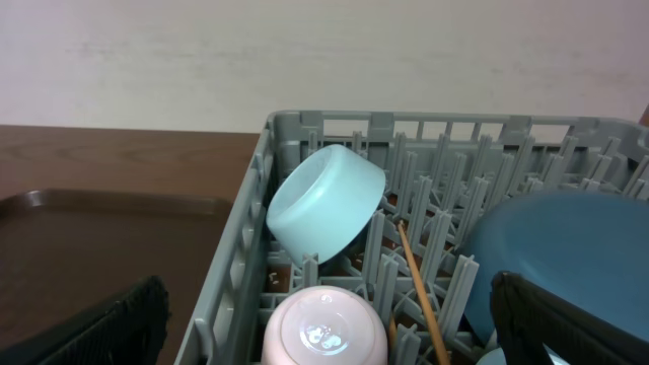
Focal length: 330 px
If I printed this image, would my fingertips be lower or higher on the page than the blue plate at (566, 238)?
lower

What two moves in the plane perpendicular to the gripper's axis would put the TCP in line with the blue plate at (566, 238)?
16.9 cm right / 5.9 cm down

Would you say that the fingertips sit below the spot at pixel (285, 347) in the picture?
no

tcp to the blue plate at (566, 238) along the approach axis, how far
11.9 cm

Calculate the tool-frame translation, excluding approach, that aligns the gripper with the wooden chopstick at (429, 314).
8.4 cm right / 13.2 cm down

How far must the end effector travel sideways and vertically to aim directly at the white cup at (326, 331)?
0.2 cm right / 5.4 cm down

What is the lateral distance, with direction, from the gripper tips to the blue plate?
16.9 cm right

